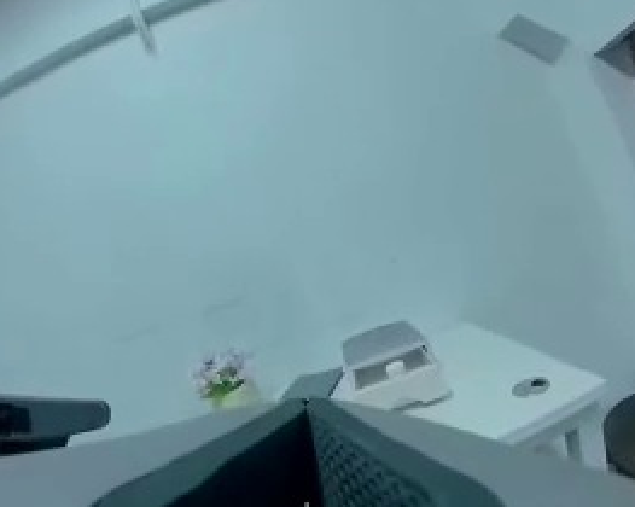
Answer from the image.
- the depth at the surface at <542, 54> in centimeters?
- Around 109.1 cm.
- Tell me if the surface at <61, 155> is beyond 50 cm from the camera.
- yes
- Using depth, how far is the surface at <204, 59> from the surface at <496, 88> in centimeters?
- About 102.6 cm.
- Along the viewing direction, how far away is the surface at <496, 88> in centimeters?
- About 111.7 cm from the camera.
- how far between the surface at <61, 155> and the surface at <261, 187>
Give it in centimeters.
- ~76.5 cm
